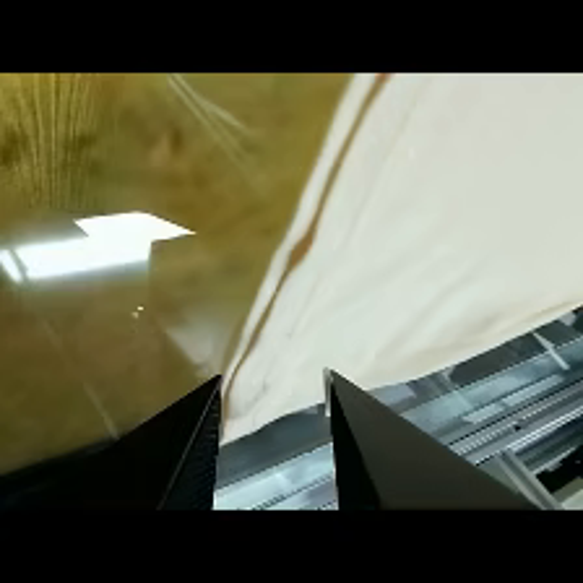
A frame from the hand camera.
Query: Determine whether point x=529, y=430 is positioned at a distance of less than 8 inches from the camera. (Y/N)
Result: N
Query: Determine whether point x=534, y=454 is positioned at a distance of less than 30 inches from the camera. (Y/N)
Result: Y
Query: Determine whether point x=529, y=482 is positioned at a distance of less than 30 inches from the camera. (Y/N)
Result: Y
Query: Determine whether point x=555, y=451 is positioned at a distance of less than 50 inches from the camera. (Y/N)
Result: Y
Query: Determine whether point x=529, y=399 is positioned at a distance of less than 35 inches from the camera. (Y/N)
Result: Y
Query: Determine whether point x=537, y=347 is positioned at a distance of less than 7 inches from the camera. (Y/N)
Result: N
